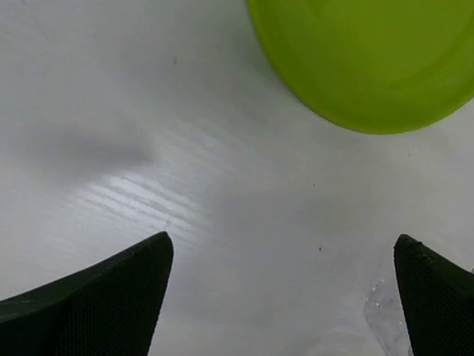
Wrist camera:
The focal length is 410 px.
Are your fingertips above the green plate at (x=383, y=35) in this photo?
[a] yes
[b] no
[b]
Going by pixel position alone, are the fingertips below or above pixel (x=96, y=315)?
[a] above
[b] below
[a]
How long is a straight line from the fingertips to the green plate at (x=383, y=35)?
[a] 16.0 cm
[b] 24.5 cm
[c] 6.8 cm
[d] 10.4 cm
[d]
